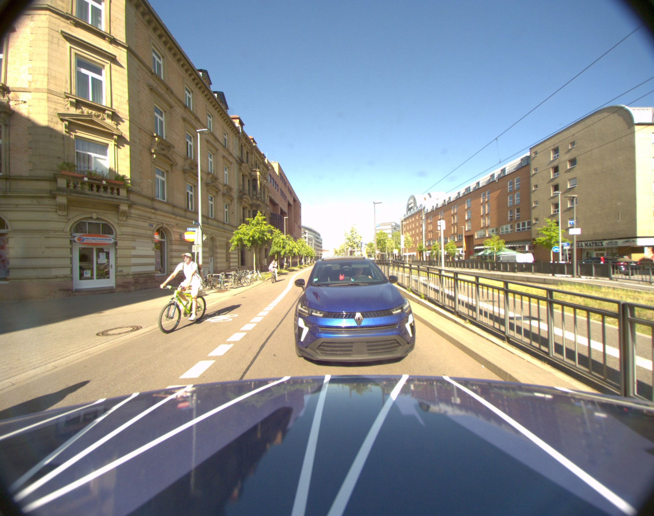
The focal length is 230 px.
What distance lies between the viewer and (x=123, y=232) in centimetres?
1168

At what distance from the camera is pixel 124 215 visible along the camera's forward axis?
37.6 ft

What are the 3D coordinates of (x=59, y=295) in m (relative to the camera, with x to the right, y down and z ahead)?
(-11.75, 1.53, 10.06)

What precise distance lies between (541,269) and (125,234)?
24651 mm

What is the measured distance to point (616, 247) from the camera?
2812 cm

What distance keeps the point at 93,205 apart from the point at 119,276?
3.46m

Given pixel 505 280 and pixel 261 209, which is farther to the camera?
pixel 261 209

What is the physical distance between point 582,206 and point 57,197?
163ft

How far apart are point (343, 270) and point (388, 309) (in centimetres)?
155

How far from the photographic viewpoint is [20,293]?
9.71m

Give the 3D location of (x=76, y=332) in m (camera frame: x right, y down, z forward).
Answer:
(-6.49, 1.84, 5.92)

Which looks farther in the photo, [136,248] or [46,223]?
[136,248]

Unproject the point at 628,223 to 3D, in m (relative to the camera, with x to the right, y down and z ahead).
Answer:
(33.76, -4.16, 25.83)

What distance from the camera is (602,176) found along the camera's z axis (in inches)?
1110

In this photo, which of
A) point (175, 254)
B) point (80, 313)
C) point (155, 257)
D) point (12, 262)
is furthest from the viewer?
point (175, 254)

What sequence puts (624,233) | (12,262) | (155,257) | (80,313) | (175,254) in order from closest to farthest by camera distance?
(80,313) < (12,262) < (155,257) < (175,254) < (624,233)

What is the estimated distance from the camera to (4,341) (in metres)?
5.27

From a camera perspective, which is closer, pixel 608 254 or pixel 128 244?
pixel 128 244

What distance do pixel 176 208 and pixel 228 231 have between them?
25.0 feet

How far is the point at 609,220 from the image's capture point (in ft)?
90.4

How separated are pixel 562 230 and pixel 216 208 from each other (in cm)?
3820

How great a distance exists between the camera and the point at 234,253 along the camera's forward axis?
80.0 ft

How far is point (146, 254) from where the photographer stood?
42.6ft
